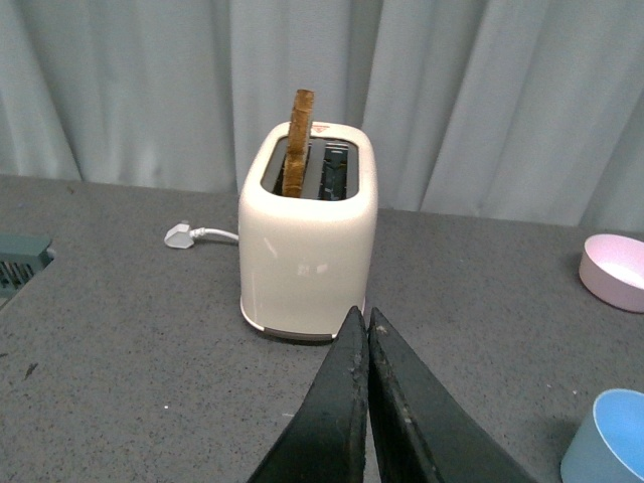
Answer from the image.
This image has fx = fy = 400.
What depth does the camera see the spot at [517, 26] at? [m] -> The camera is 0.485m from the spot at [517, 26].
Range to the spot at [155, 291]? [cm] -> The camera is 46.9cm from the spot at [155, 291].
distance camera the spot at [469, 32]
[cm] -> I'd estimate 50.9cm.
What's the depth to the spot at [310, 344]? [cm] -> The camera is 41.9cm from the spot at [310, 344].
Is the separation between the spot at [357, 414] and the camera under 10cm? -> yes
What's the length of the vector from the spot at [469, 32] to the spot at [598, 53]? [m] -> 0.164m
